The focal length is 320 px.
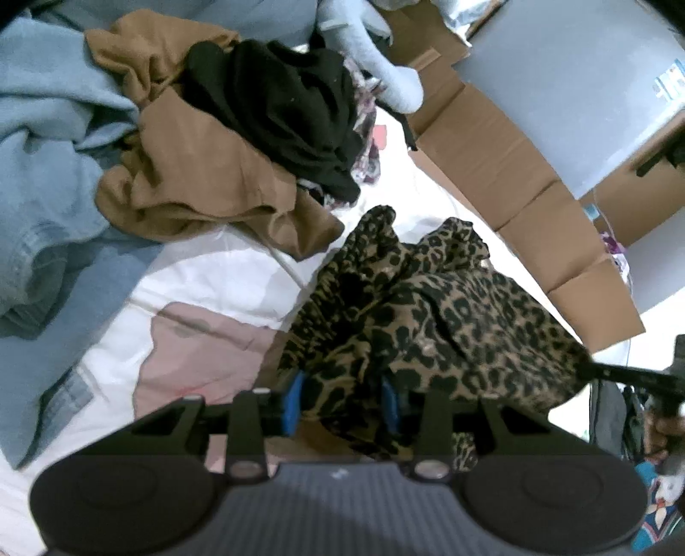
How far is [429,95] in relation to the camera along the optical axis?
0.525m

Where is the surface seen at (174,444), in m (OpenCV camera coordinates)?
(-0.041, 0.033, 0.065)

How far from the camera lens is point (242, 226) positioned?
0.956 feet

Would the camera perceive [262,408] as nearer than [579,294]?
Yes

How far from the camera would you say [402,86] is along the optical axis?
435mm

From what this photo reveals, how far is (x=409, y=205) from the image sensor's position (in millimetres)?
440

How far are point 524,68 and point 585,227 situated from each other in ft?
1.071

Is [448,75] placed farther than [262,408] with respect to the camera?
Yes

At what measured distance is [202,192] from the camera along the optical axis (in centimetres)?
21.1

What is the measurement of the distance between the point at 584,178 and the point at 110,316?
764mm

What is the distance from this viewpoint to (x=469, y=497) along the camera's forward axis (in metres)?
0.050

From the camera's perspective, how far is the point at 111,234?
0.208 metres

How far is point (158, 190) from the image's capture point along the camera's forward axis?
0.588 ft

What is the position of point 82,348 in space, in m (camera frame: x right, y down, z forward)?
(-0.183, 0.029, 0.168)

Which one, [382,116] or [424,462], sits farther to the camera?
[382,116]

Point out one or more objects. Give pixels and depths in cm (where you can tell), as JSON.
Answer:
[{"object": "white bedsheet", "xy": [206, 274], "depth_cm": 25.8}, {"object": "leopard-print garment", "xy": [428, 308]}]

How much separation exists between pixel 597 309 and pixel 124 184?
2.823 ft

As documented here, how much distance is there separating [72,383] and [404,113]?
0.588 meters
